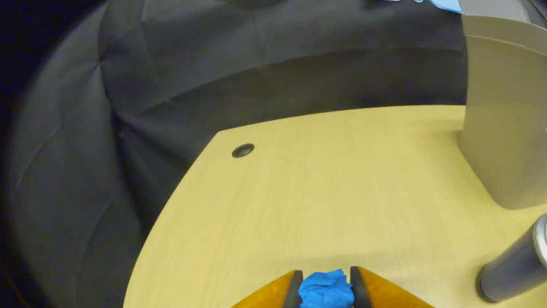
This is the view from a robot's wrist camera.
From this vantage point, how far off is the spot at (x=238, y=56) (cm)? Return JSON. Answer: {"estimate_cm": 54.3}
Is the spot at (x=316, y=287) or the spot at (x=168, y=145) the nearer one? Return JSON. Answer: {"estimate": "spot at (x=316, y=287)"}
Checking: how far is the spot at (x=282, y=46) from my camera right now (cm)? Return JSON. Answer: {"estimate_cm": 50.1}
What's the spatial distance between the spot at (x=282, y=46) and the spot at (x=238, y=56) (cm)? Return JSON. Answer: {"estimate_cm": 12.7}
